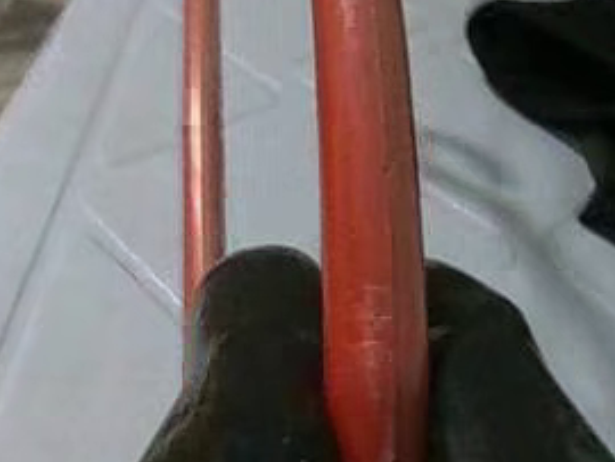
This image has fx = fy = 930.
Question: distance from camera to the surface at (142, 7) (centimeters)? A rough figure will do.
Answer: 41

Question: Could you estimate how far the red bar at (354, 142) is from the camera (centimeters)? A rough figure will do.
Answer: 7

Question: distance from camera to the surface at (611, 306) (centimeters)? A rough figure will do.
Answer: 27

